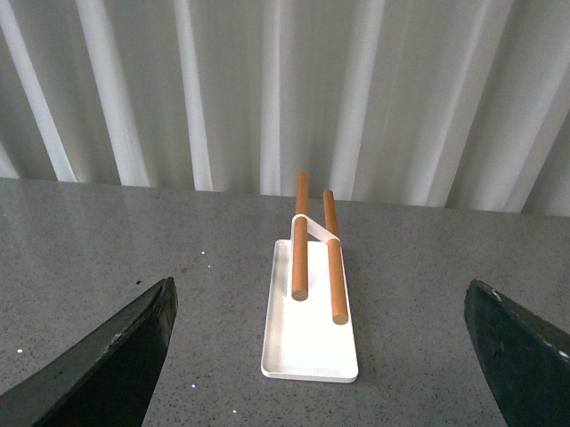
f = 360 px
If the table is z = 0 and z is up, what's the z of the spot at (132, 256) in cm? 0.0 cm
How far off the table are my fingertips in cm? 27.4 cm
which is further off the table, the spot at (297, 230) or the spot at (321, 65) the spot at (321, 65)
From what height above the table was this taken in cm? 34.4 cm
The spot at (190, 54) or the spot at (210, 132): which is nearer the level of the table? the spot at (210, 132)
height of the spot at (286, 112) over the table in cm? 17.9 cm
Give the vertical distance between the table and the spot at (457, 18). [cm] 33.8 cm
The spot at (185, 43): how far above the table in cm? 28.5 cm
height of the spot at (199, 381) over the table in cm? 0.0 cm
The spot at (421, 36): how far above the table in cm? 31.0 cm
